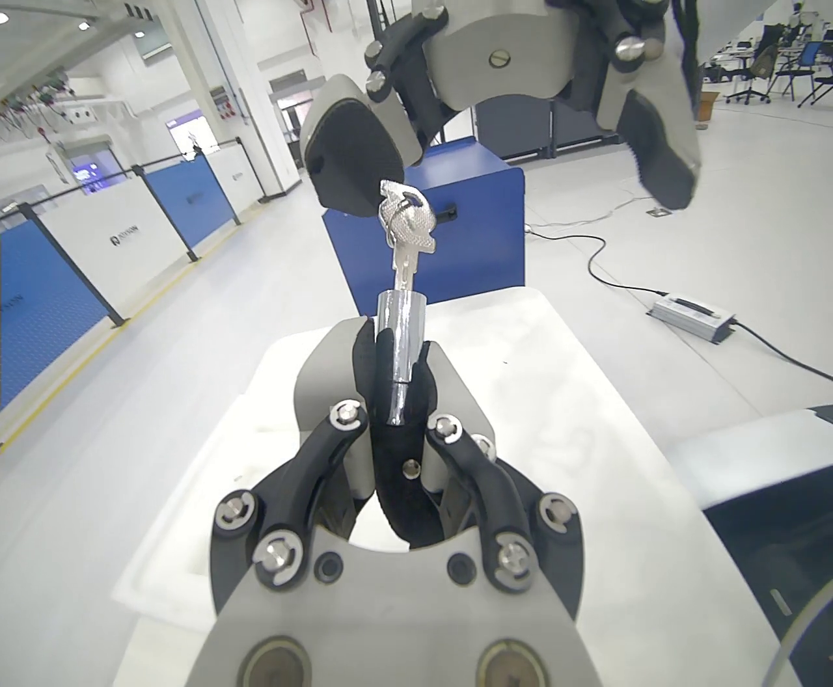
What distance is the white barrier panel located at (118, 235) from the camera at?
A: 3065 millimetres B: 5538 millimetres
A: 3065 millimetres

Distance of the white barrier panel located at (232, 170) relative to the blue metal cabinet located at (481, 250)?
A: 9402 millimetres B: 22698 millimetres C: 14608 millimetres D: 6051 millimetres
D: 6051 millimetres

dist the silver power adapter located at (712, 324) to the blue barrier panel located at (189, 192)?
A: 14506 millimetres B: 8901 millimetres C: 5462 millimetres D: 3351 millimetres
C: 5462 millimetres

